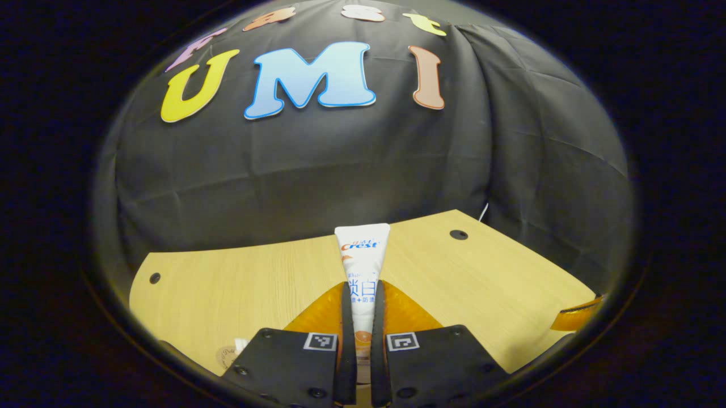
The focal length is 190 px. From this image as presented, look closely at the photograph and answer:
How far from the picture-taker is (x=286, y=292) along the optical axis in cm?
27.5

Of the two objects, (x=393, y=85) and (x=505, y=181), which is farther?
(x=505, y=181)

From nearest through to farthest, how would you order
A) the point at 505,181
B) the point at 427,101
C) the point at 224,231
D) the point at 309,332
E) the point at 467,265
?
the point at 309,332 → the point at 467,265 → the point at 224,231 → the point at 427,101 → the point at 505,181

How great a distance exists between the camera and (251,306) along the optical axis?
0.23 metres

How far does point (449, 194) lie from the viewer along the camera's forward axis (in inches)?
27.52

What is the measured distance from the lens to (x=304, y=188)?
50.6 centimetres

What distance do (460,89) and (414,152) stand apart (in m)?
0.45

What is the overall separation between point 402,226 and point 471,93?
76.5 cm

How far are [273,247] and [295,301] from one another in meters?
0.21

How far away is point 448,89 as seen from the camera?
53.8 centimetres

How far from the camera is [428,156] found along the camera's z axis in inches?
24.17

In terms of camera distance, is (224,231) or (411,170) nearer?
(224,231)

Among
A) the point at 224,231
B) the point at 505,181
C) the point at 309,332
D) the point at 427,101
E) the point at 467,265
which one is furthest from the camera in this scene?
the point at 505,181

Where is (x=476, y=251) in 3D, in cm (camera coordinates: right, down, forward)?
(28.7, 12.6, 37.9)

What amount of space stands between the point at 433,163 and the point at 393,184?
19.5 cm

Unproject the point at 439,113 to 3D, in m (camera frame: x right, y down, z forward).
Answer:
(0.296, -0.409, 0.568)

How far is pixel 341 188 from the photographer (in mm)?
545

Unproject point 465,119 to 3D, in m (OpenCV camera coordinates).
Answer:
(0.442, -0.426, 0.603)

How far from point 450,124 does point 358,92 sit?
1.263 ft

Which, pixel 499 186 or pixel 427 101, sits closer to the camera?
pixel 427 101

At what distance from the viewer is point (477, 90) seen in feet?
1.84

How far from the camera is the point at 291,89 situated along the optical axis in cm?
40.4

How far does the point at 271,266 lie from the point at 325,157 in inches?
14.26
